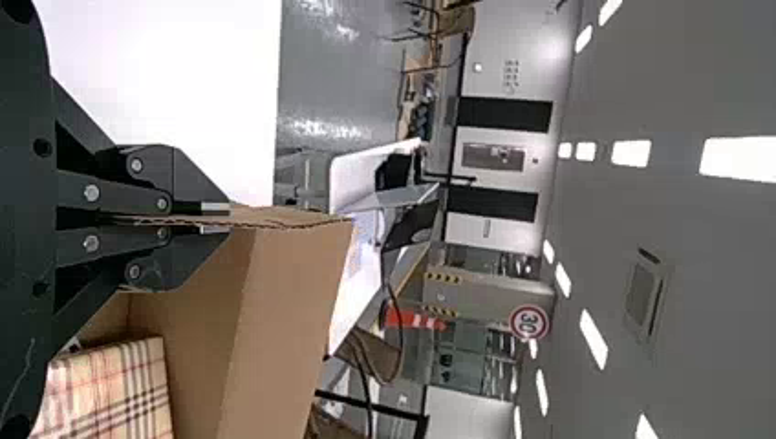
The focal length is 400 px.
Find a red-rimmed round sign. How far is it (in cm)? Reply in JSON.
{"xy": [529, 322], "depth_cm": 501.2}
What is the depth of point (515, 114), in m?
9.767
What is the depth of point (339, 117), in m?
3.035
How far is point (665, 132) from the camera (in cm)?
384.0
